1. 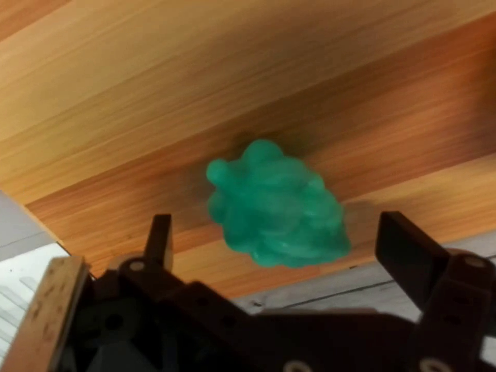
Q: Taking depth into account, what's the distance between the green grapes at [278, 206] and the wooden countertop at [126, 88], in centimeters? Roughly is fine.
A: 7
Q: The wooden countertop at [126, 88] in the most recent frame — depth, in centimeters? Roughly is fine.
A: 14
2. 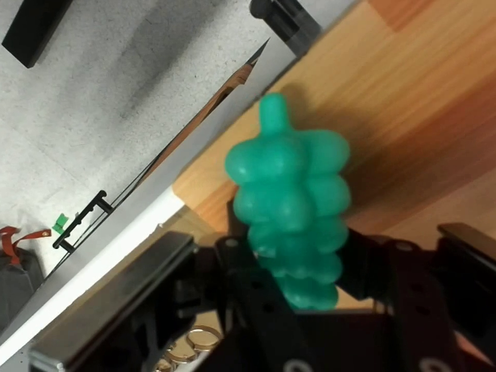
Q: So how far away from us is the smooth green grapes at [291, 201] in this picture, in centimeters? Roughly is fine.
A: 13
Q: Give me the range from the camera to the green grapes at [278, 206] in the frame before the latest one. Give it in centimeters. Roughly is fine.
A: 12
